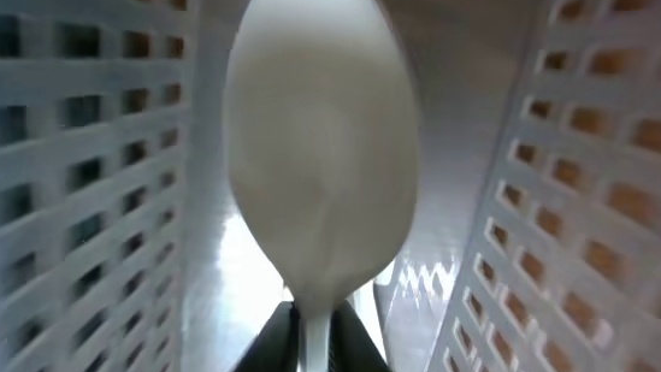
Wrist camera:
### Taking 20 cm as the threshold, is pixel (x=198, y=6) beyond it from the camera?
no

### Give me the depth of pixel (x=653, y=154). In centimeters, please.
7.8 cm

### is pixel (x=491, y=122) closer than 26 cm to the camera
yes

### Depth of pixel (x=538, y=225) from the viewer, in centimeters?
11.0 cm

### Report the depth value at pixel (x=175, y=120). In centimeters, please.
12.1 cm

